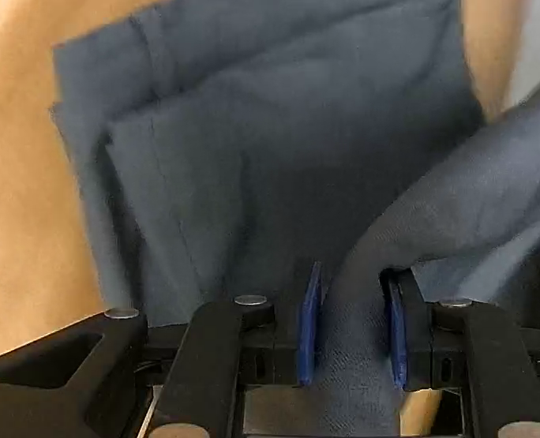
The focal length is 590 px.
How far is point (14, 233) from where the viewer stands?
22.5 centimetres

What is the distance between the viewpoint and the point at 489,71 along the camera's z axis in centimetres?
37.6

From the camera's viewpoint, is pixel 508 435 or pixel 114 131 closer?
pixel 508 435

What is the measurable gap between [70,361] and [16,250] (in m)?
0.15

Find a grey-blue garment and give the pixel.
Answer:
(264, 113)

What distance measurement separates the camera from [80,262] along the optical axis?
24.0 centimetres

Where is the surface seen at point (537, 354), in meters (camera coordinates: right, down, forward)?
(0.041, 0.023, 0.086)

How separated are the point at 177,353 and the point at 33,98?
17.2 cm

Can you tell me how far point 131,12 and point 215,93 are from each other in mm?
51

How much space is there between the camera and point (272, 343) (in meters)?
0.10

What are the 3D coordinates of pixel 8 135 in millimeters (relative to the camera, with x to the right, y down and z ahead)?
(-106, -30, 221)

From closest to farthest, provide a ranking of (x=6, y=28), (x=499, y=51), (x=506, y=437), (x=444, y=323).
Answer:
(x=506, y=437), (x=444, y=323), (x=6, y=28), (x=499, y=51)

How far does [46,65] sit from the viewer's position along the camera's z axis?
0.23 meters

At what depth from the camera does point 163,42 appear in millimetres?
235

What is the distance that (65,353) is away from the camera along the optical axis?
0.09m

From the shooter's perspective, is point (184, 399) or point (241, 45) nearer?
point (184, 399)

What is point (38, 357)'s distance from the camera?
0.284 ft

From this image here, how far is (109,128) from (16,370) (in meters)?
0.15
